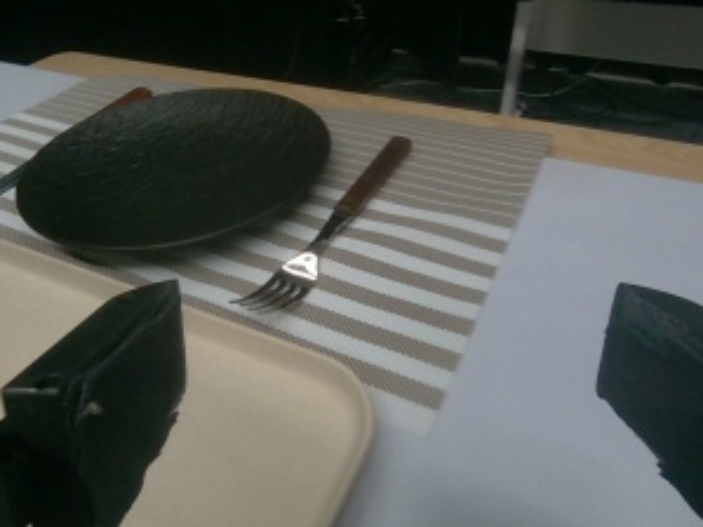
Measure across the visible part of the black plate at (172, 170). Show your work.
Physical size: about 20.3 cm
Edges: (22, 213), (325, 127)
Size in the image = sqrt((325 - 22)^2 + (213 - 127)^2) = 315 px
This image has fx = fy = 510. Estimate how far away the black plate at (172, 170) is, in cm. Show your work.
Depth = focal length * physical size / size in the image = 510 * 20.3 / 315 = 32.9 cm
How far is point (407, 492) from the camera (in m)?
0.19
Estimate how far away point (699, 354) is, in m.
0.07
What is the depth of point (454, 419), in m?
0.21
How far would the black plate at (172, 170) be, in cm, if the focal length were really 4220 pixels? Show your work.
Depth = focal length * physical size / size in the image = 4220 * 20.3 / 315 = 272.0 cm
